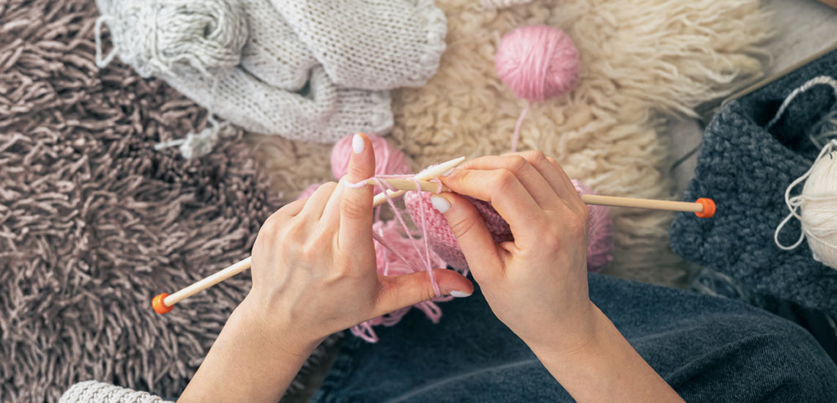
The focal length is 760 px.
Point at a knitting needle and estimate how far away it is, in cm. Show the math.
Pixel: (587, 198)
Opposite edges: (367, 181), (713, 209)
Size in pixels = sqrt((713 - 367)^2 + (209 - 181)^2) = 347 px
Physical size ≈ 30.0 cm
Distance from the camera = focal length * physical size / size in pixels = 760 * 30.0 / 347 = 65.7 cm
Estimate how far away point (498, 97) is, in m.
0.917
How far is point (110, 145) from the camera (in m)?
0.843
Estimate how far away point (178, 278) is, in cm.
84.7
